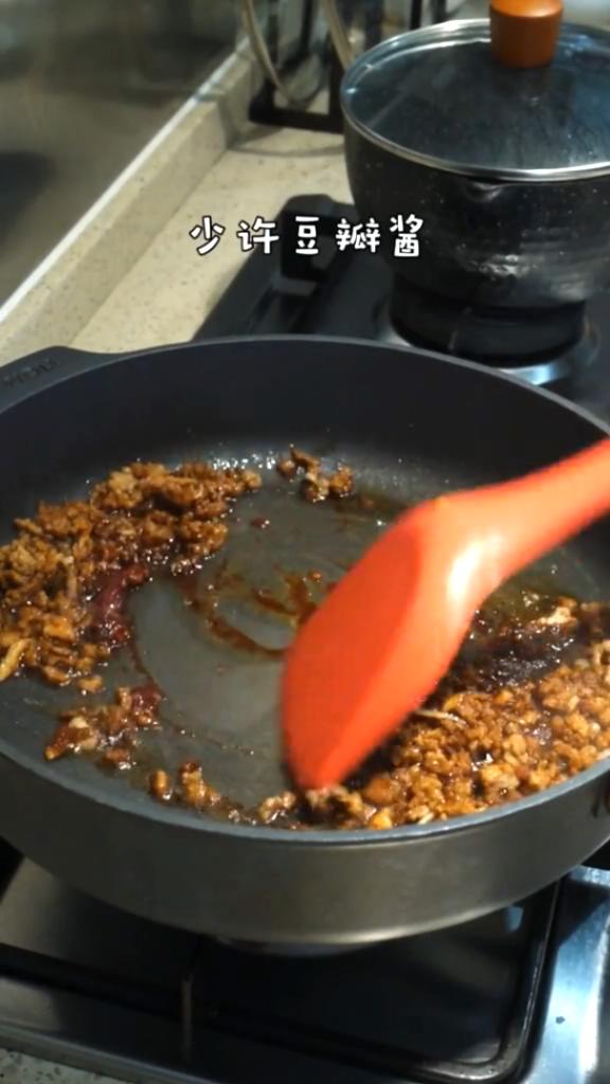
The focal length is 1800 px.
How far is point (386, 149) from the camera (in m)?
0.65
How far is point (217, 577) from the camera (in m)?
0.64
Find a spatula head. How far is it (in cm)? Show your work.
Position in the image: (376, 647)
Opposite edges: (298, 781), (449, 502)
Size in the image = √((449 - 298)² + (781 - 502)²) = 317 px
Physical size ≈ 10.0 cm
Distance from the camera = focal length · physical size / size in the image = 1800 · 10.0 / 317 = 56.8 cm
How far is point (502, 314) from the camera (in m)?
0.69
